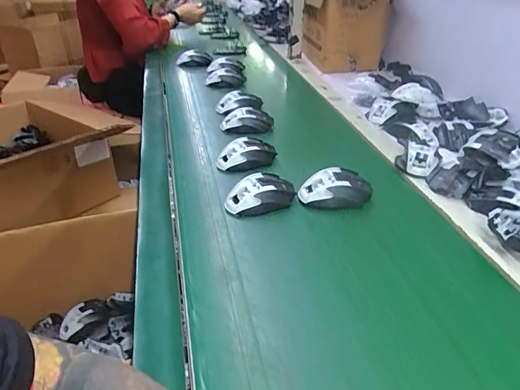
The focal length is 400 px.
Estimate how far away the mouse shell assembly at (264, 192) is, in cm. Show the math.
Endpoints: (223, 204), (292, 185)
Actual size ≈ 11.5 cm
Size in the image = sqrt((292 - 223)^2 + (204 - 185)^2) = 72 px
Depth = focal length * actual size / size in the image = 400 * 11.5 / 72 = 63.9 cm
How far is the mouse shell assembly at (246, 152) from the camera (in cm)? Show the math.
Endpoints: (217, 157), (276, 154)
Actual size ≈ 11.3 cm
Size in the image = sqrt((276 - 217)^2 + (157 - 154)^2) = 59 px
Depth = focal length * actual size / size in the image = 400 * 11.3 / 59 = 76.6 cm
